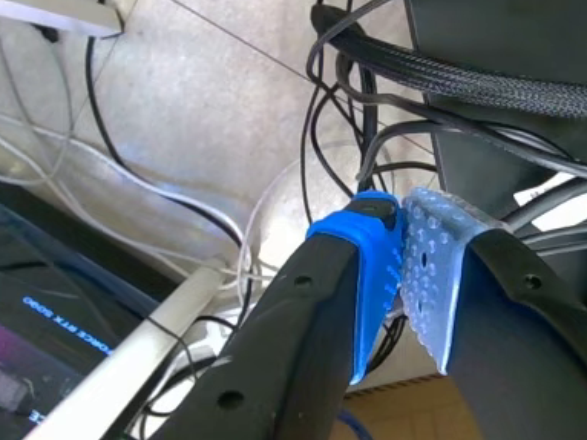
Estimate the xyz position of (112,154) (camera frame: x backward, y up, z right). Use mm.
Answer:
(-852, 92, -247)

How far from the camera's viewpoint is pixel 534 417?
81 millimetres

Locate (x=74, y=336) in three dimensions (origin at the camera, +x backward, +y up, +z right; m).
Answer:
(-0.732, -0.135, -0.253)

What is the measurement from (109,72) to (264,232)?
299 mm

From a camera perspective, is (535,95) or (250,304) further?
(250,304)

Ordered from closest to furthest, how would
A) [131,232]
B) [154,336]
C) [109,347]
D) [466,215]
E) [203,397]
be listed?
[203,397], [466,215], [154,336], [109,347], [131,232]

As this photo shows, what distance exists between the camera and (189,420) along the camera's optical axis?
6.5 centimetres

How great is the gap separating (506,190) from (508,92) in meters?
0.055

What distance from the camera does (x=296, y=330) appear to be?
0.079 m

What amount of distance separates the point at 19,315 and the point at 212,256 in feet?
0.824

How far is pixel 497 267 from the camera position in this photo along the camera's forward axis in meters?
0.088

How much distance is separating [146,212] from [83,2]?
0.941 ft

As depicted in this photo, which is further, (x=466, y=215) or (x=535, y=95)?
(x=535, y=95)

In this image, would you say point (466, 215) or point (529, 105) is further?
point (529, 105)

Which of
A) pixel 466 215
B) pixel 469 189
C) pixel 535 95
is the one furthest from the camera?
pixel 469 189

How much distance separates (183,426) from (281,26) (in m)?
0.765

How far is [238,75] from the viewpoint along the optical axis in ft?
2.631

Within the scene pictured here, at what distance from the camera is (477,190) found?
0.982 ft

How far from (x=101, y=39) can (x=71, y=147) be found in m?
0.156

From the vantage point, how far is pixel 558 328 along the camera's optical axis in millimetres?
75

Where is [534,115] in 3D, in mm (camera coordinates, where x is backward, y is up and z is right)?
(-284, 51, 118)

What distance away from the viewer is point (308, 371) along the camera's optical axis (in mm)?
78

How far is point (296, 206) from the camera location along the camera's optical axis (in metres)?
0.830
